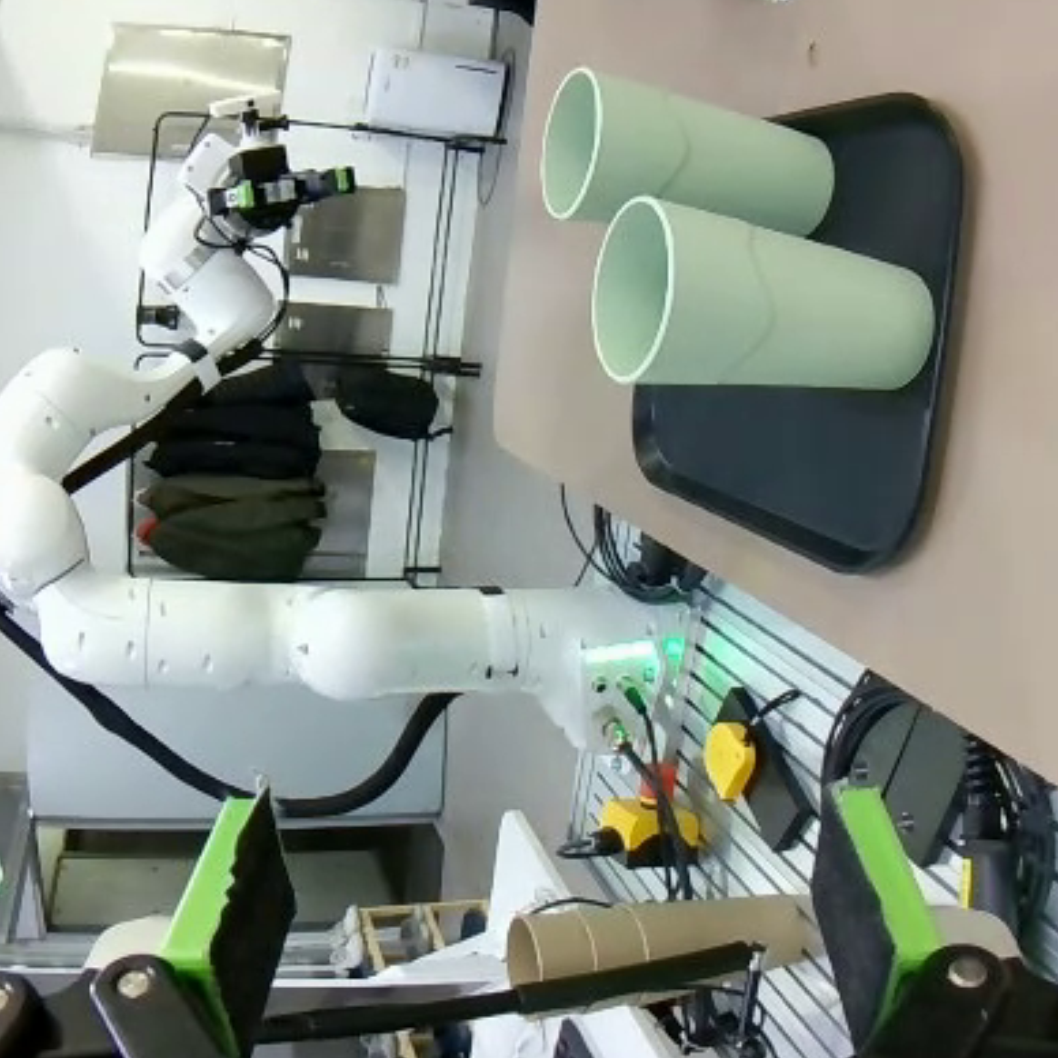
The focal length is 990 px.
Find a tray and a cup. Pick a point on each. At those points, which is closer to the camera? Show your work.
Tray: at (813, 467), depth ≈ 57.5 cm
Cup: at (704, 301), depth ≈ 41.5 cm
Compare the depths: 41.5 < 57.5
Closer: cup
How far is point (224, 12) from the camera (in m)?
3.852
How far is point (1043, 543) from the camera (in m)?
0.403
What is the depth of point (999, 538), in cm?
42.9
